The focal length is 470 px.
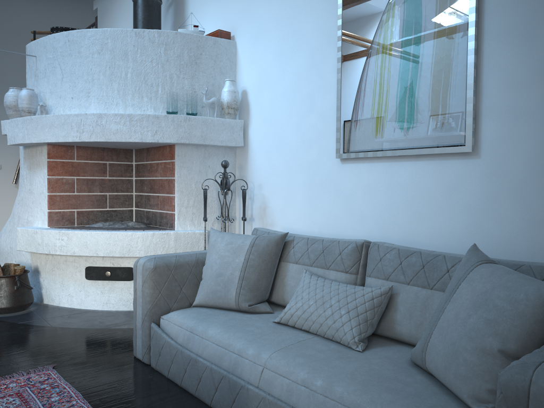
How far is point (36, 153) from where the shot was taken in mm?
4138

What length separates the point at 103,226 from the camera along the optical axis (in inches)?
161

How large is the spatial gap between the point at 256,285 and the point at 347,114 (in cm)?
132

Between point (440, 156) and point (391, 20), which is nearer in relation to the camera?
point (440, 156)

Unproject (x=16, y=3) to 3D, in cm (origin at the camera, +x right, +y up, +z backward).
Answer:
(-395, 310, -727)

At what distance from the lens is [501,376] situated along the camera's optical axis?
3.85 feet

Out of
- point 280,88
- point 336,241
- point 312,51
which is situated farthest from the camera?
point 280,88

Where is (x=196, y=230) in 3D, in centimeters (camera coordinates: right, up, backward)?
(-63, -22, -393)

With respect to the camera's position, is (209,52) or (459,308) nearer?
(459,308)

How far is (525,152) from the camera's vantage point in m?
2.32

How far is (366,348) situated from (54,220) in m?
3.08

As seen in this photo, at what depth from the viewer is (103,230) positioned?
151 inches

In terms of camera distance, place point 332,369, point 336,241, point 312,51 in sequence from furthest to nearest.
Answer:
point 312,51, point 336,241, point 332,369

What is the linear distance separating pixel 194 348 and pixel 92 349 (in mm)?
972

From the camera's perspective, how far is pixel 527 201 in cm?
232

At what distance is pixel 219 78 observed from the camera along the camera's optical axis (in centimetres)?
408

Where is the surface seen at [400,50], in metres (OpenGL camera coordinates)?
(0.77, 0.92, -2.82)

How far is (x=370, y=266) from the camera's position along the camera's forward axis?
7.50ft

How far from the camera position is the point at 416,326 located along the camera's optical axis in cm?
200

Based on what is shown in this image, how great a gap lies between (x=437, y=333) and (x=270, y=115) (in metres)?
2.52

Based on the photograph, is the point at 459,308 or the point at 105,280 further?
the point at 105,280

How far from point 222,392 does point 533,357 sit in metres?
1.33

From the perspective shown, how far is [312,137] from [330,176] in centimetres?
33
